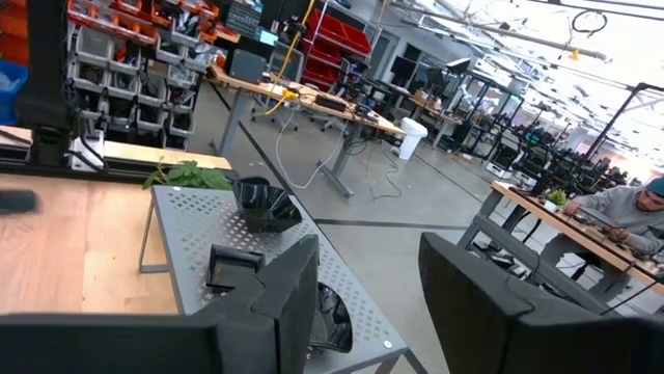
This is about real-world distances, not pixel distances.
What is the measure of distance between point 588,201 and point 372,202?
174.2 cm

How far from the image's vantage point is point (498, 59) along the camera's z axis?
5084mm

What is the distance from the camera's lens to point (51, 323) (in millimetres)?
35

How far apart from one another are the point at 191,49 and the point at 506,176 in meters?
5.47

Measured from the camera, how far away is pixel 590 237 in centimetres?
210.0

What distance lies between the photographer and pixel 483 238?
2842 millimetres

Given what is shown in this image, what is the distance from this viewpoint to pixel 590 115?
14.518ft

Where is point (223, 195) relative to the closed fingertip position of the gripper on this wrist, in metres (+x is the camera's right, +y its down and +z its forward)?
(-0.178, -0.008, 0.402)

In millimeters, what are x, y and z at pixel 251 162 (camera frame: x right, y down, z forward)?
(-744, -240, 3058)

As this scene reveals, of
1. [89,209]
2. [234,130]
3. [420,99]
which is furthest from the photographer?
[420,99]

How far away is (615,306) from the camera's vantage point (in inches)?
82.08

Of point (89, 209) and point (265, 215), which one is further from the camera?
point (89, 209)

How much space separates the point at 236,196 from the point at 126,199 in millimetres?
313

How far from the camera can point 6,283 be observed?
42.3cm

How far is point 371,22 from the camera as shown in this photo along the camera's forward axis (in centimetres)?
534.9

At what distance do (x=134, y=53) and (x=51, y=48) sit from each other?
171.9 cm

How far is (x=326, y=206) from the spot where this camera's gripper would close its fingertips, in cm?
279.5

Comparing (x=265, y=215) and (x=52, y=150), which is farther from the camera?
(x=52, y=150)

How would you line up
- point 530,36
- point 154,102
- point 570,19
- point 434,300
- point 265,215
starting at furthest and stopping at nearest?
1. point 530,36
2. point 570,19
3. point 154,102
4. point 265,215
5. point 434,300

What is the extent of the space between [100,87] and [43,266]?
1864 millimetres

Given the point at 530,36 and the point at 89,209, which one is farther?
the point at 530,36

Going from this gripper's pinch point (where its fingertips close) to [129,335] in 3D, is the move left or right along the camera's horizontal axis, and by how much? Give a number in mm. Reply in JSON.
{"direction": "left", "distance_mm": 32}

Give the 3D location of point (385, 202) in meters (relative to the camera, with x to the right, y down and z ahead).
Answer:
(0.542, 0.136, 3.508)

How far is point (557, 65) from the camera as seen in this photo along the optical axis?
14.858 feet

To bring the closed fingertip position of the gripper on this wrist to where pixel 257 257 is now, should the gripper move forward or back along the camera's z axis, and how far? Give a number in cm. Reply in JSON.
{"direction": "forward", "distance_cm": 29.1}

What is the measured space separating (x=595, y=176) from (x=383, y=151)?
2852 millimetres

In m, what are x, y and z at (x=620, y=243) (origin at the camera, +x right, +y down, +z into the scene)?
(1.885, 0.358, 2.180)
